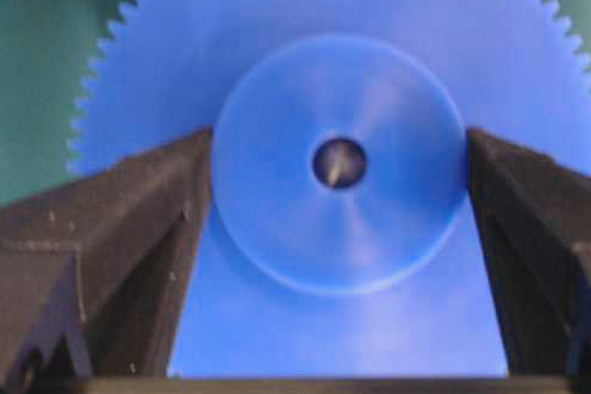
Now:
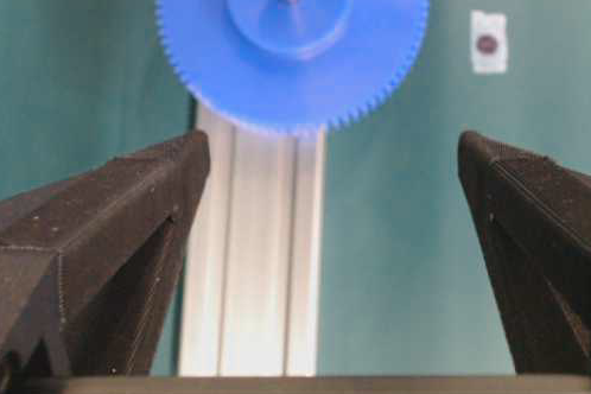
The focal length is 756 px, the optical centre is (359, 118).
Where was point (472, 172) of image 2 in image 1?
on the gripper
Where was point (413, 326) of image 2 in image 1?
out of view
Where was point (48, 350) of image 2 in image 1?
on the gripper
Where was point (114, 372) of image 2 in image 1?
on the gripper
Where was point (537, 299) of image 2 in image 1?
on the gripper
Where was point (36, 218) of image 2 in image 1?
on the gripper
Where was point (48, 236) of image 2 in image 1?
on the gripper
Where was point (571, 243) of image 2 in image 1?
on the gripper
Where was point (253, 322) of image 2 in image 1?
out of view
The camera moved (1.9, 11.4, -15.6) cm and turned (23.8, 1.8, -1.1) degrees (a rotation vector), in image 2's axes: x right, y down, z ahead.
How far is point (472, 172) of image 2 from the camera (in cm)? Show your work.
In image 1: it moves with the camera, so can't triangulate
Depth ~ 15.6 cm
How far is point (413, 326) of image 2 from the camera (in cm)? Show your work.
In image 1: out of view, so can't triangulate
Depth ~ 34.9 cm
